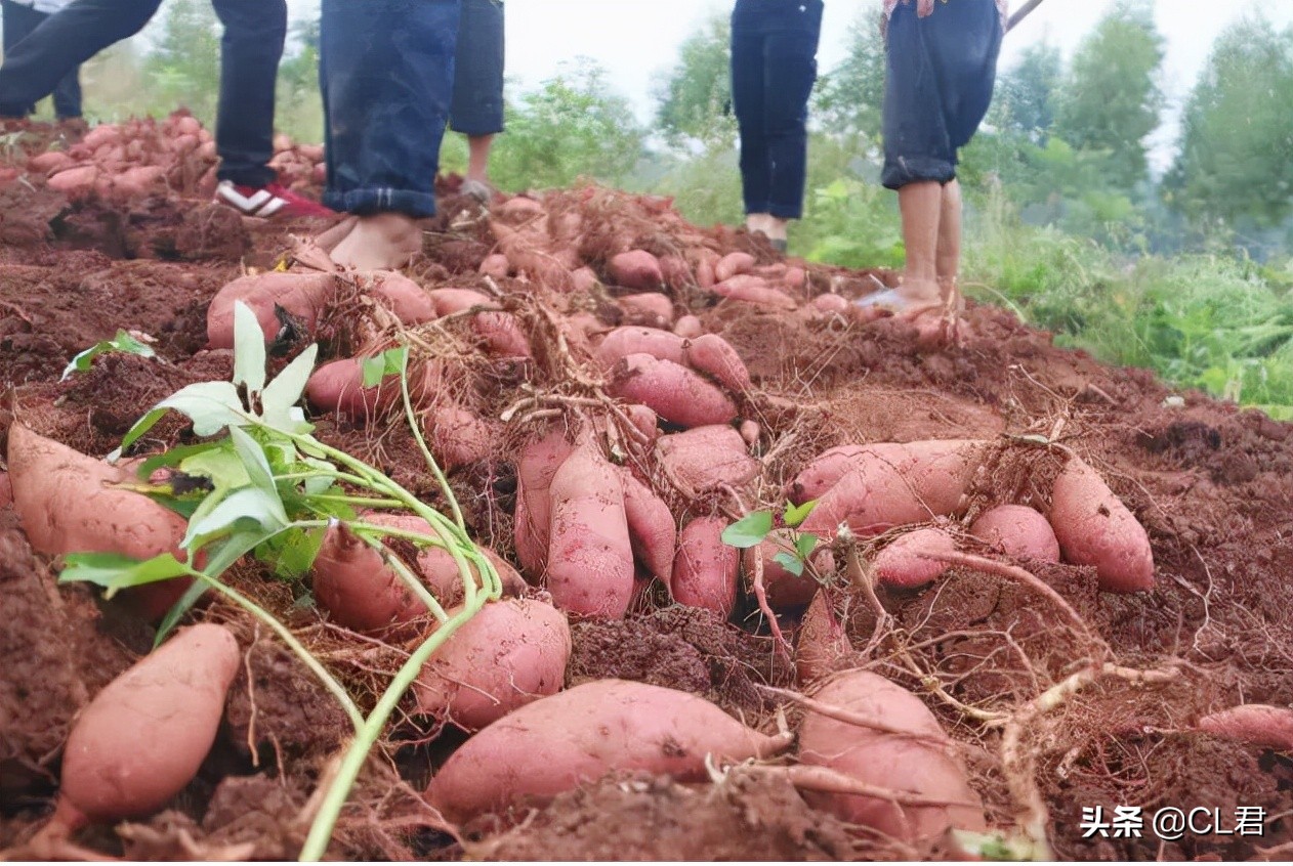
Which of these two is further from the camera: the red sneaker, the green leaf located at 119,570? The red sneaker.
Compute the norm of the vector from the red sneaker located at 267,201 to the green leaf located at 119,570. Answer in m. 1.57 m.
